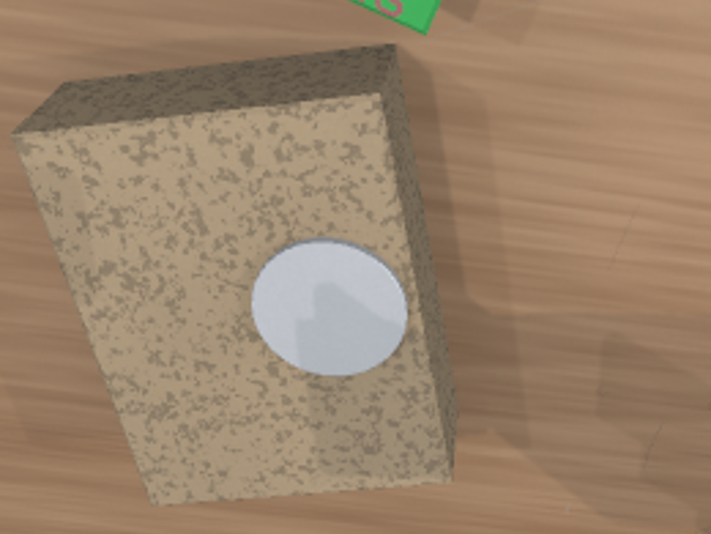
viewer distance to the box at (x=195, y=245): 0.180 metres
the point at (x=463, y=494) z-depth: 0.230 metres
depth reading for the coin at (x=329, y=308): 0.180 metres
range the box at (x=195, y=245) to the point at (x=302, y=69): 0.032 metres
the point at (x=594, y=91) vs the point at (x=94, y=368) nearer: The point at (x=594, y=91)
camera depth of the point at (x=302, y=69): 0.180 metres
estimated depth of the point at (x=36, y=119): 0.181 metres
